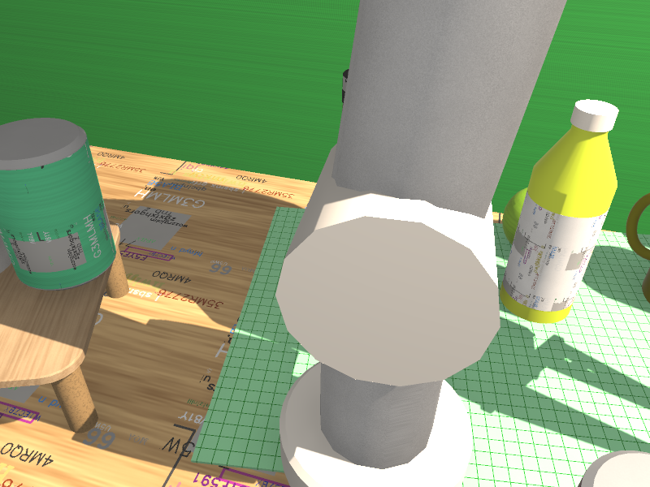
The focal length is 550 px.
Depth of the bottle at pixel (561, 217) from the viewer?
A. 68 cm B. 43 cm
B. 43 cm

For the log: distance between the can at pixel (52, 205) and the point at (429, 15)?
A. 29 cm B. 45 cm
A. 29 cm

Give the depth of the can at pixel (52, 205) relative to the camera.
A. 37 cm B. 19 cm C. 142 cm D. 73 cm
A. 37 cm

What depth does the camera see the point at (377, 413) at?
A. 67 cm B. 31 cm C. 143 cm D. 308 cm
B. 31 cm

Depth estimate for the point at (540, 27), please.
A. 37 cm B. 19 cm
B. 19 cm

checking depth order, the point at (337, 10) or the point at (392, 12) nearer the camera?
A. the point at (392, 12) B. the point at (337, 10)
A. the point at (392, 12)

what is distance between the point at (132, 206) and the point at (540, 27)
A. 214 cm B. 54 cm C. 86 cm D. 135 cm
B. 54 cm

the depth at the point at (292, 268)?
A. 51 cm B. 24 cm C. 109 cm D. 232 cm
B. 24 cm

